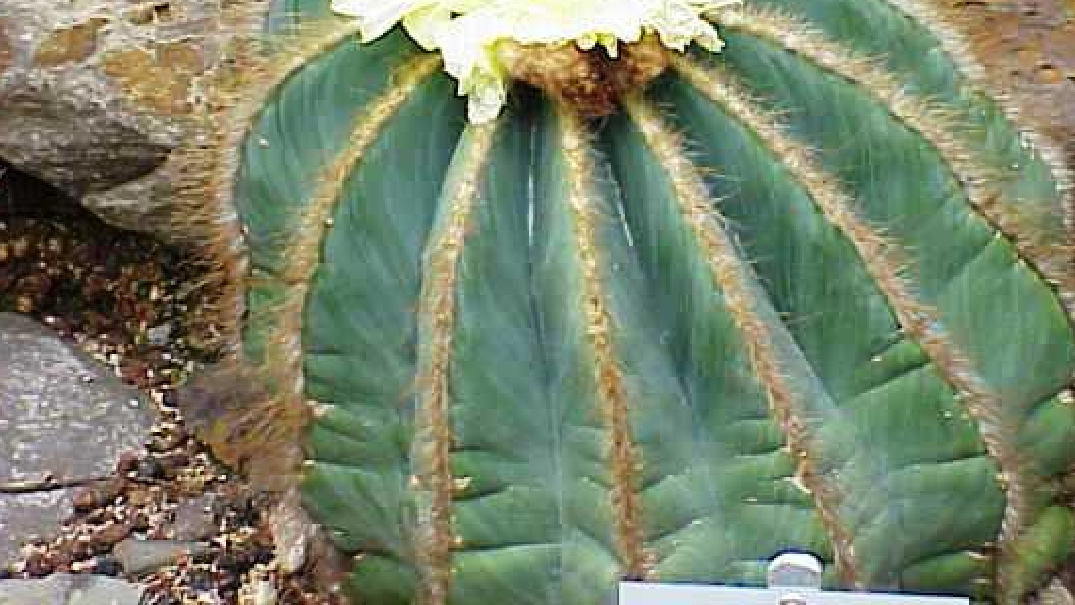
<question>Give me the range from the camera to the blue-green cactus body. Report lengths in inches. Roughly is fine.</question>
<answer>38 inches</answer>
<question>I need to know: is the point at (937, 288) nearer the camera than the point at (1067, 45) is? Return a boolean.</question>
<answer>true</answer>
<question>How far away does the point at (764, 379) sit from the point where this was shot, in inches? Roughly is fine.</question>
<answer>38 inches</answer>
